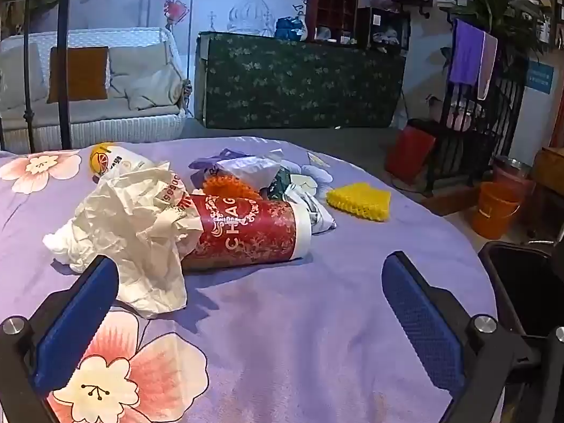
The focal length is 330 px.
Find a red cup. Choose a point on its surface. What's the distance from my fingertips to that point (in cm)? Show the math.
Where the fingertips would meet: at (251, 249), depth ≈ 13.1 cm
Red cup: at (250, 232), depth ≈ 31.5 cm
Ahead = object depth - fingertip depth = 31.5 - 13.1 = 18.4 cm
Right of the fingertips ≈ -0.2 cm
Down from the fingertips ≈ 3.2 cm
Distance = √(ahead² + right² + down²) = √(18.4² + (-0.2)² + 3.2²) = 18.7 cm
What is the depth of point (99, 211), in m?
0.265
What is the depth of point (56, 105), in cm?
158.8
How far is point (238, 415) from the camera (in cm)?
17.3
